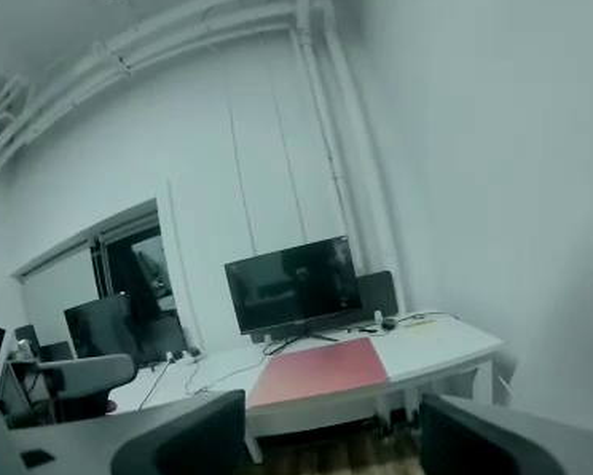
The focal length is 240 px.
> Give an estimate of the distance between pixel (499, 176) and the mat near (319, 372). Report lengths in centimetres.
91.2
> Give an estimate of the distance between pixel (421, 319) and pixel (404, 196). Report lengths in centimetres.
70.2
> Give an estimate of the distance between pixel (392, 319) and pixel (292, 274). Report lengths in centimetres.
53.1
